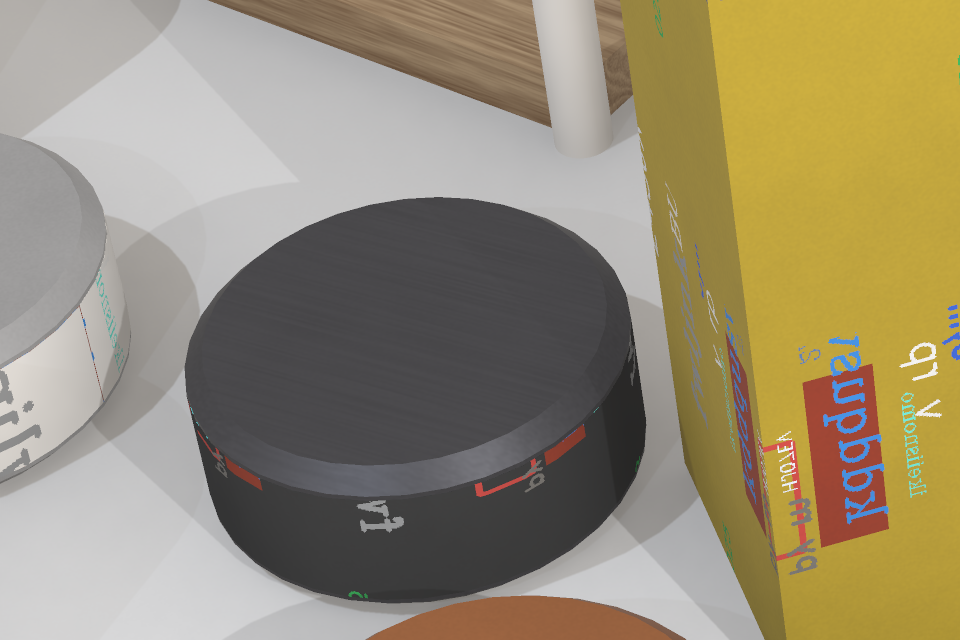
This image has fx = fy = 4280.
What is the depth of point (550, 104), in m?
0.888
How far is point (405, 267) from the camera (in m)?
0.817
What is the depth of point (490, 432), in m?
0.778
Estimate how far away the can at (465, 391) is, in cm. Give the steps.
True size ≈ 8.4 cm
Endpoints: (196, 437), (637, 363)
Size in pixels = √((637 - 196)² + (437 - 363)²) = 447 px
Distance from the camera = focal length × true size / size in pixels = 4280 × 8.4 / 447 = 80.4 cm
